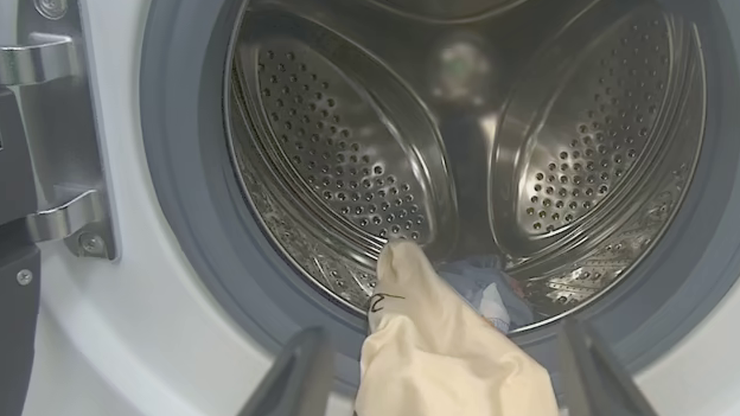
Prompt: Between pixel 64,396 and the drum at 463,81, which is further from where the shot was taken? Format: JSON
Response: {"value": "drum at 463,81"}

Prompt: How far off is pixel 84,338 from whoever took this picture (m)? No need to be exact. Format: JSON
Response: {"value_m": 0.35}

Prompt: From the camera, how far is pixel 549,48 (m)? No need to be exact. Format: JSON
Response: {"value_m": 0.60}

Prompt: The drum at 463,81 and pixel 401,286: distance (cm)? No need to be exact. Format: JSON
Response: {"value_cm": 29}

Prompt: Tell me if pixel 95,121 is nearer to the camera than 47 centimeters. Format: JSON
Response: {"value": true}

